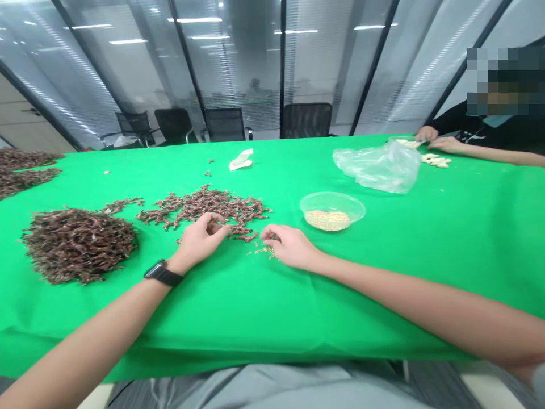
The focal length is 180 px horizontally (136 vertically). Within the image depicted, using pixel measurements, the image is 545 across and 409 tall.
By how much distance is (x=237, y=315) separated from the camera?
278 millimetres

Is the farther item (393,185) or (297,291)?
(393,185)

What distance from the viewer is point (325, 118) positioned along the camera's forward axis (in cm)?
159.2

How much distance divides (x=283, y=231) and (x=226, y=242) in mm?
143

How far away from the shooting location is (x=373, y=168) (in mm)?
551

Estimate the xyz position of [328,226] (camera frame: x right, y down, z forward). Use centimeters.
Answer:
(13.0, 6.8, 42.7)

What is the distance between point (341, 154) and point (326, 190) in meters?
0.16

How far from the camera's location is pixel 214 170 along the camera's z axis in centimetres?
73.6

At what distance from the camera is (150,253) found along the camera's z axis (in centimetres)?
37.0

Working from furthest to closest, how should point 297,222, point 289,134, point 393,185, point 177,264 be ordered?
point 289,134, point 393,185, point 297,222, point 177,264

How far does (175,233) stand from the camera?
426 mm

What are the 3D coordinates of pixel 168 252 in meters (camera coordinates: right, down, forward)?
(-0.228, 0.139, 0.375)

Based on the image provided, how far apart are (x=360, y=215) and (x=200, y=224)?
0.35 meters

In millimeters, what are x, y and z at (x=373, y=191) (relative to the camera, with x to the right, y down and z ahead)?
(304, -53, 567)

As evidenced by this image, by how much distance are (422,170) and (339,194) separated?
0.49 m

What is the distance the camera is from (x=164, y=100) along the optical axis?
3.32 metres

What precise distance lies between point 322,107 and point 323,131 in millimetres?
260

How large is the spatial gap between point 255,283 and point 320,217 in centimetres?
24.4

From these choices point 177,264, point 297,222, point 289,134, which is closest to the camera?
point 177,264

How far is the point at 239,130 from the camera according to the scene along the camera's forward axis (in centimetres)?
232.7

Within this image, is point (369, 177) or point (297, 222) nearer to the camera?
point (297, 222)

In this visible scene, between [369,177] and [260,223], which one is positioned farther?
[369,177]

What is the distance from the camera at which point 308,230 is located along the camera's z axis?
16.69 inches
